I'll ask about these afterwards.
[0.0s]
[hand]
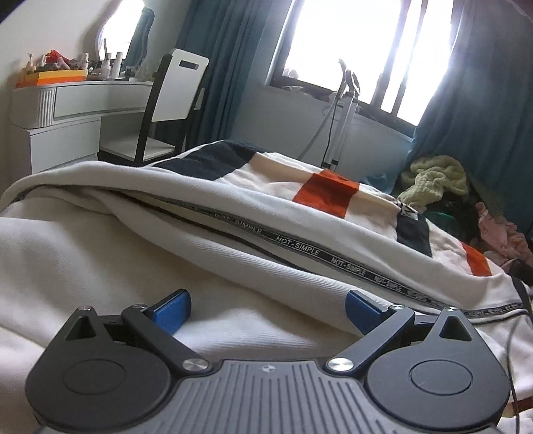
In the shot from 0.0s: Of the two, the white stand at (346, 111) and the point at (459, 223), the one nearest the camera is the point at (459, 223).
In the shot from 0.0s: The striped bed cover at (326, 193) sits 47 centimeters from the camera.
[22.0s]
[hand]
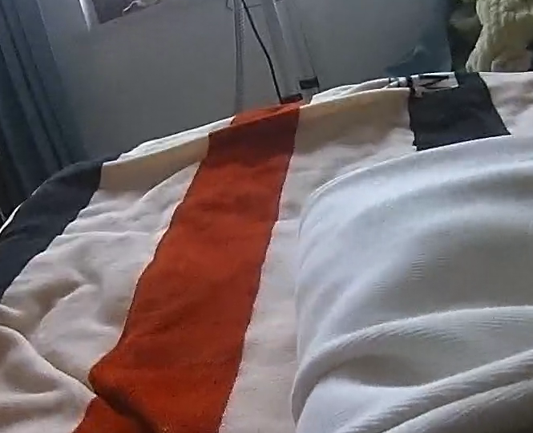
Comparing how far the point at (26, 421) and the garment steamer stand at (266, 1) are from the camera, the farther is the garment steamer stand at (266, 1).
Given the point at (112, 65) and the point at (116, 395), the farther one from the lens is the point at (112, 65).
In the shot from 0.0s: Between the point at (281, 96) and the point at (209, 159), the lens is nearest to the point at (209, 159).
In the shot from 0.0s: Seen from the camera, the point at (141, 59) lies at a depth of 125 centimeters.
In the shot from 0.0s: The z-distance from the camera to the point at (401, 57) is 124 centimeters.
